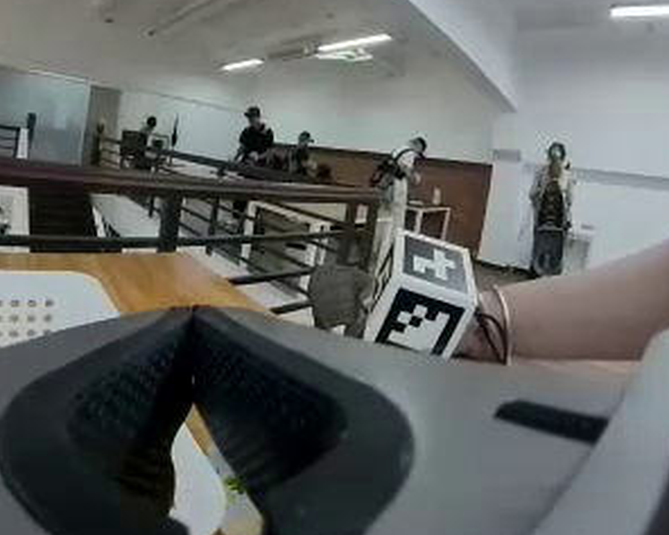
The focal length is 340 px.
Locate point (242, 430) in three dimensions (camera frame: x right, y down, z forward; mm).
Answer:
(-22, 46, 95)

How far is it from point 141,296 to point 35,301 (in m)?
0.501

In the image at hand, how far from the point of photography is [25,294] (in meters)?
0.222

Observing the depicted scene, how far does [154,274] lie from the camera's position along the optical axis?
0.817m

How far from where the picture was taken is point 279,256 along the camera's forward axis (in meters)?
2.841

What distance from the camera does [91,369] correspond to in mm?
65

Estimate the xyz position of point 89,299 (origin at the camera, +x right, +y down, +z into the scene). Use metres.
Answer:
(-0.209, 0.043, 0.261)

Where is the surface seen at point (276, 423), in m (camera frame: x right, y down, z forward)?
(-0.012, 0.038, 0.086)

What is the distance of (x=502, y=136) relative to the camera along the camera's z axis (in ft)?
13.725

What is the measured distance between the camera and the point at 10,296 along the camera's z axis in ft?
0.697

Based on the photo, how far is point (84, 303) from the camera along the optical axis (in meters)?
0.260

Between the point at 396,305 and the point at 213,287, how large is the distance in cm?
66.9

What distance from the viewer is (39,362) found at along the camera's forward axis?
60mm

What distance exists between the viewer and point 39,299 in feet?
0.762

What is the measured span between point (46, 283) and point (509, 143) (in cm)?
481.7
